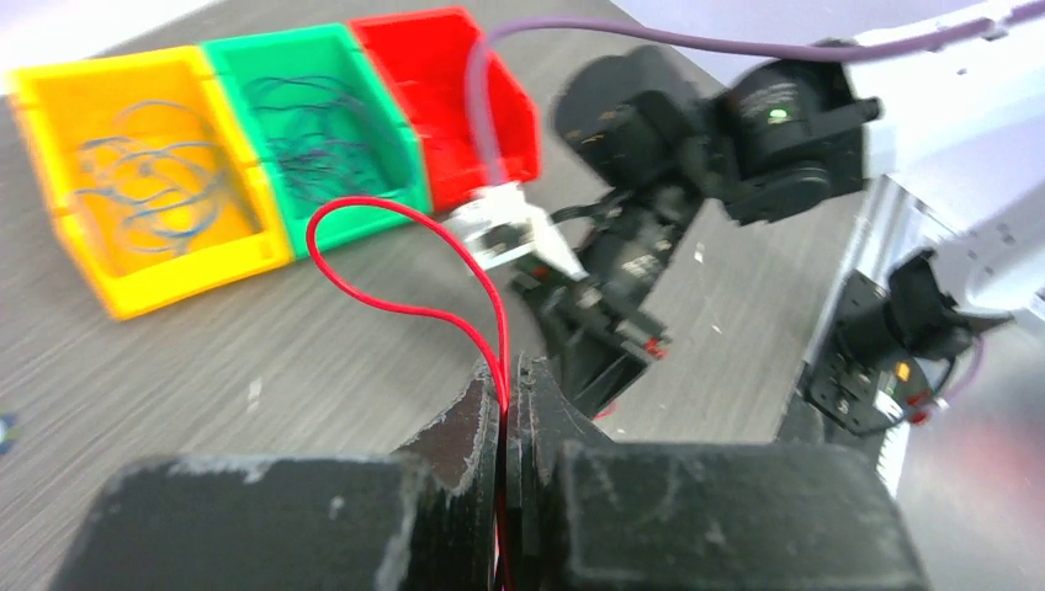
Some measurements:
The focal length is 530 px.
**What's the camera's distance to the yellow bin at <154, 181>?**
About 43.1 centimetres.

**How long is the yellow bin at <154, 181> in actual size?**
That's around 18.7 centimetres.

